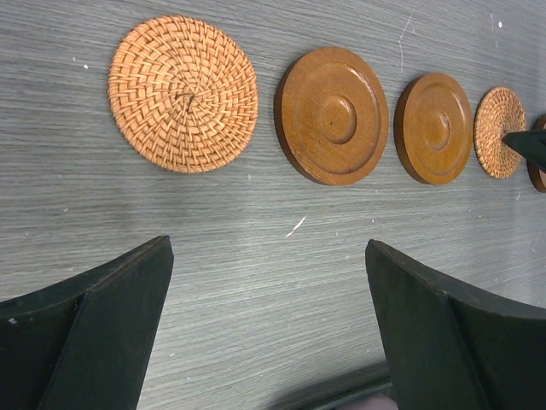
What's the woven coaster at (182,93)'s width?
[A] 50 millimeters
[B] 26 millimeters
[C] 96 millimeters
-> [C] 96 millimeters
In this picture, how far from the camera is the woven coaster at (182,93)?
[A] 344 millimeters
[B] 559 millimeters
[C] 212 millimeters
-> [C] 212 millimeters
